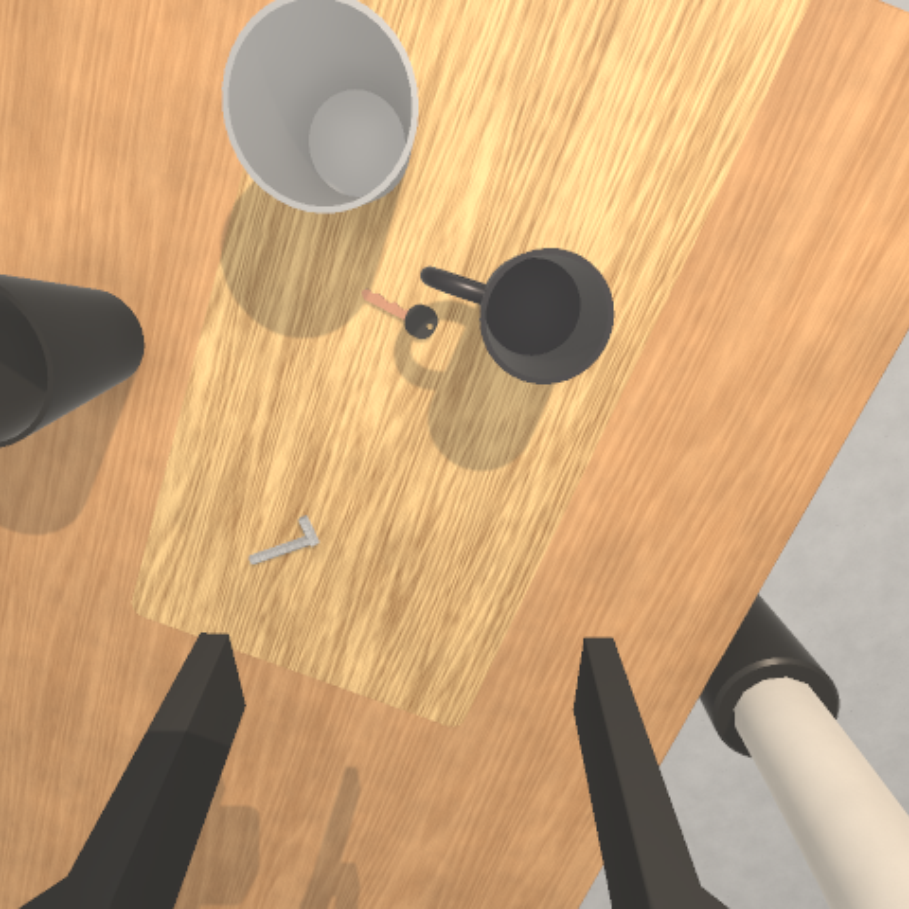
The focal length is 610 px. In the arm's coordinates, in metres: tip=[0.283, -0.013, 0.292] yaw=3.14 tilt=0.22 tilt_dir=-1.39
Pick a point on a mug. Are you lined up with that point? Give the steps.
Mug: pixel (538, 313)
Spot straight below the gripper: (457, 402)
Gap right in the image ≈ 0.053 m
Gap up in the image ≈ 0.060 m
Image right, in the arm's axes = (cos(yaw), sin(yaw)) = (cos(3.14), sin(3.14)) = (-1.000, 0.002)
Image up, in the arm's axes = (-sin(yaw), cos(yaw)) = (-0.002, -1.000)
Move = gap right × image right + gap up × image up = 0.053 × (-1.000, 0.002) + 0.060 × (-0.002, -1.000) = (-0.053, -0.060) m
New position = tip + move = (0.283, -0.013) + (-0.053, -0.060) = (0.230, -0.073) m
Distance to move = √((-0.053)² + (-0.060)²) = 0.080 m
Lined up (within 0.02 m)? 0.080 ≥ 0.02, so no
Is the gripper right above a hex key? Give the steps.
Hex key: pixel (288, 546)
Spot straight below the gripper: (457, 402)
Gap right in the image ≈ -0.121 m
Gap up in the image ≈ -0.105 m
Image right, in the arm's axes = (cos(yaw), sin(yaw)) = (cos(3.14), sin(3.14)) = (-1.000, 0.002)
Image up, in the arm's axes = (-sin(yaw), cos(yaw)) = (-0.002, -1.000)
Move = gap right × image right + gap up × image up = -0.121 × (-1.000, 0.002) + (-0.105) × (-0.002, -1.000) = (0.121, 0.105) m
New position = tip + move = (0.283, -0.013) + (0.121, 0.105) = (0.404, 0.092) m
Distance to move = √(0.121² + 0.105²) = 0.160 m
Lined up (within 0.02 m)? 0.160 ≥ 0.02, so no
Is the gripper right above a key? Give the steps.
Key: pixel (409, 317)
Spot straight below the gripper: (457, 402)
Gap right in the image ≈ -0.030 m
Gap up in the image ≈ 0.057 m
Image right, in the arm's axes = (cos(yaw), sin(yaw)) = (cos(3.14), sin(3.14)) = (-1.000, 0.002)
Image up, in the arm's axes = (-sin(yaw), cos(yaw)) = (-0.002, -1.000)
Move = gap right × image right + gap up × image up = -0.030 × (-1.000, 0.002) + 0.057 × (-0.002, -1.000) = (0.030, -0.057) m
New position = tip + move = (0.283, -0.013) + (0.030, -0.057) = (0.313, -0.070) m
Distance to move = √(0.030² + (-0.057)²) = 0.064 m
Lined up (within 0.02 m)? 0.064 ≥ 0.02, so no
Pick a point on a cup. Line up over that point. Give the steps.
Cup: pixel (320, 103)
Spot straight below the gripper: (457, 402)
Gap right in the image ≈ -0.080 m
Gap up in the image ≈ 0.180 m
Image right, in the arm's axes = (cos(yaw), sin(yaw)) = (cos(3.14), sin(3.14)) = (-1.000, 0.002)
Image up, in the arm's axes = (-sin(yaw), cos(yaw)) = (-0.002, -1.000)
Move = gap right × image right + gap up × image up = -0.080 × (-1.000, 0.002) + 0.180 × (-0.002, -1.000) = (0.080, -0.180) m
New position = tip + move = (0.283, -0.013) + (0.080, -0.180) = (0.363, -0.193) m
Distance to move = √(0.080² + (-0.180)²) = 0.197 m
Lined up already (within 0.02 m)? 0.197 ≥ 0.02, so no
